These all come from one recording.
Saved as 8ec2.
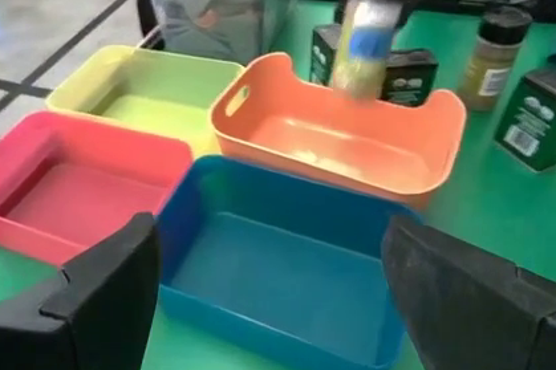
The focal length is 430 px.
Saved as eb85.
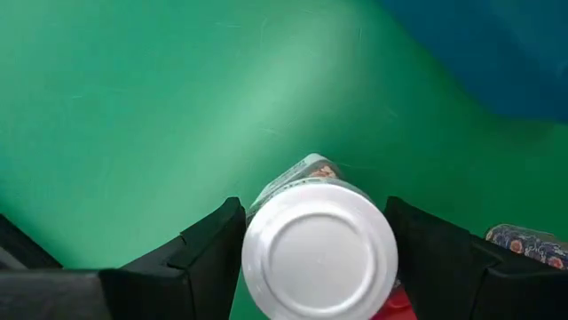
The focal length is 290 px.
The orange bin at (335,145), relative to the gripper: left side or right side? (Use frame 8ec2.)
right
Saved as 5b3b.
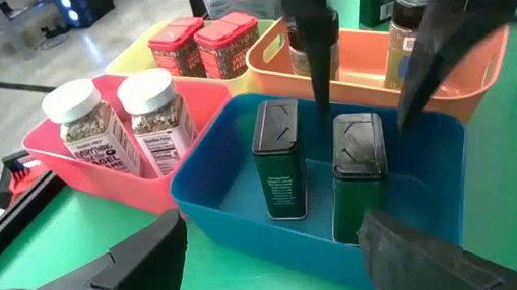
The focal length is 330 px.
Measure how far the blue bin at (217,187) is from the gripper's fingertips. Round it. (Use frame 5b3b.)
20 centimetres
